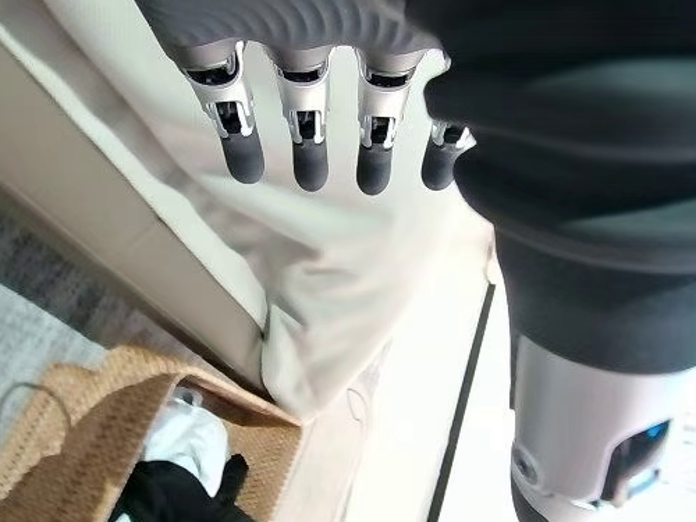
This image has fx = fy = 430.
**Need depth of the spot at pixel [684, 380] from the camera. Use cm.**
6.7

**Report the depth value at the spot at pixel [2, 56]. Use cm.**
29.0

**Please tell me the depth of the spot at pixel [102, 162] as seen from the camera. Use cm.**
35.0

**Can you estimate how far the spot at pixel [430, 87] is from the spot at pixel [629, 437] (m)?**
0.065

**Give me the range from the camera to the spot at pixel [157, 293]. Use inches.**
16.2

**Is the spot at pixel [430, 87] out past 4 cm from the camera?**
Yes.

